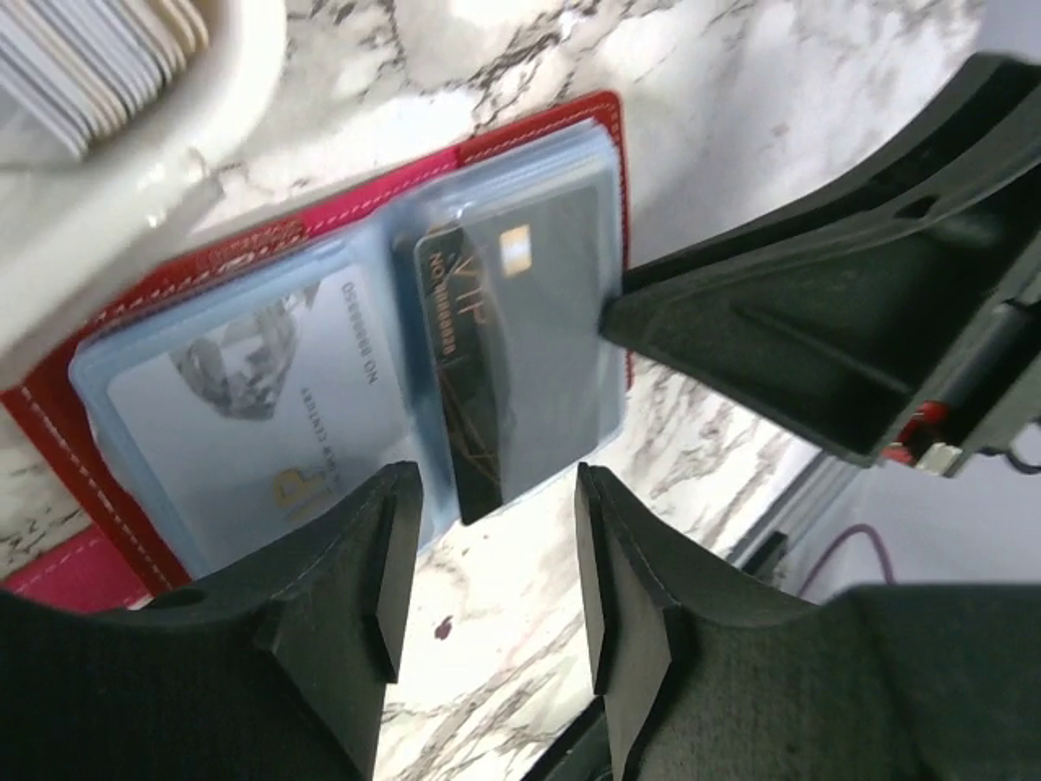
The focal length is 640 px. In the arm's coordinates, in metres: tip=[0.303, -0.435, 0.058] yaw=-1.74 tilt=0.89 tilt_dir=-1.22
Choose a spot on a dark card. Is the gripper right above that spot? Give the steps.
Dark card: pixel (485, 371)
Going straight down, the gripper lands at: (446, 451)
Offset right in the picture ≈ 0.011 m
Offset up in the picture ≈ 0.019 m
Picture right, in the arm's axes = (cos(yaw), sin(yaw)) = (cos(-1.74), sin(-1.74)) = (-0.168, -0.986)
Picture up, in the arm's axes = (-sin(yaw), cos(yaw)) = (0.986, -0.168)
Move = offset right × picture right + offset up × picture up = 0.011 × (-0.168, -0.986) + 0.019 × (0.986, -0.168) = (0.017, -0.014) m
Goal = tip + move = (0.303, -0.435) + (0.017, -0.014) = (0.320, -0.449) m
Length of the move = √(0.017² + (-0.014)²) = 0.022 m
Lined up (within 0.02 m)? 0.022 ≥ 0.02, so no
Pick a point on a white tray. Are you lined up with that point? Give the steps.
White tray: pixel (179, 98)
Going straight down, the gripper lands at: (446, 451)
Offset right in the picture ≈ -0.061 m
Offset up in the picture ≈ 0.083 m
Picture right, in the arm's axes = (cos(yaw), sin(yaw)) = (cos(-1.74), sin(-1.74)) = (-0.168, -0.986)
Picture up, in the arm's axes = (-sin(yaw), cos(yaw)) = (0.986, -0.168)
Move = offset right × picture right + offset up × picture up = -0.061 × (-0.168, -0.986) + 0.083 × (0.986, -0.168) = (0.092, 0.046) m
Goal = tip + move = (0.303, -0.435) + (0.092, 0.046) = (0.395, -0.389) m
Length of the move = √(0.092² + 0.046²) = 0.103 m
Lined up (within 0.02 m)? 0.103 ≥ 0.02, so no
